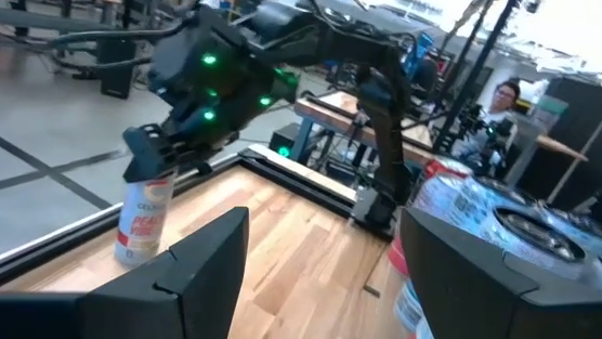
Question: the depth at pixel (211, 11)? Round it. Reply in plain English.
Answer: Maybe 31 cm.

Question: the depth at pixel (261, 33)? Round it. Reply in plain English.
Answer: Maybe 36 cm.

Question: the depth at pixel (49, 107)? Round it. Reply in plain English.
Answer: Maybe 281 cm.

Question: the depth at pixel (331, 250)? Round it. Reply in plain English.
Answer: Maybe 68 cm.

Question: the depth at pixel (15, 165)? Round it. Reply in plain English.
Answer: Maybe 202 cm.

Question: the depth at pixel (253, 88)? Round it. Reply in plain English.
Answer: Maybe 36 cm.

Question: please estimate depth for pixel (52, 177)
Round it. Reply in plain English.
Answer: The camera is 204 cm from pixel (52, 177).

Question: What's the length of the vector from pixel (253, 88) to pixel (261, 33)? Round it. Reply in plain English.
Answer: Approximately 6 cm.

